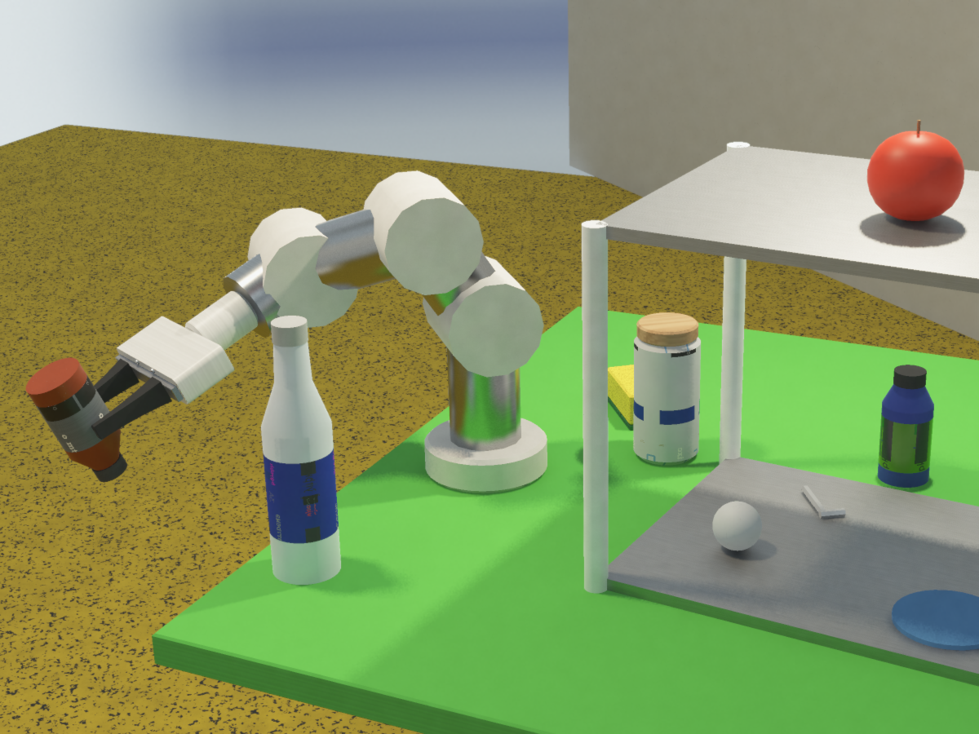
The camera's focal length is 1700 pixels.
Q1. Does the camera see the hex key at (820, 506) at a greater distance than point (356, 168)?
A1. No.

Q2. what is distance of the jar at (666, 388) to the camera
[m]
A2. Close to 1.64 m.

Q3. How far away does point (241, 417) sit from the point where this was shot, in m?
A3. That's 4.22 m.

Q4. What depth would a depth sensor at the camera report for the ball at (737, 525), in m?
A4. About 1.46 m from the camera.

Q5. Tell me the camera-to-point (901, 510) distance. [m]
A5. It's roughly 1.55 m from the lens.

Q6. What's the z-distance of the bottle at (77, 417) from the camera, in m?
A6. I'd say 1.52 m.

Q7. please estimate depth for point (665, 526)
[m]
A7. That's 1.53 m.

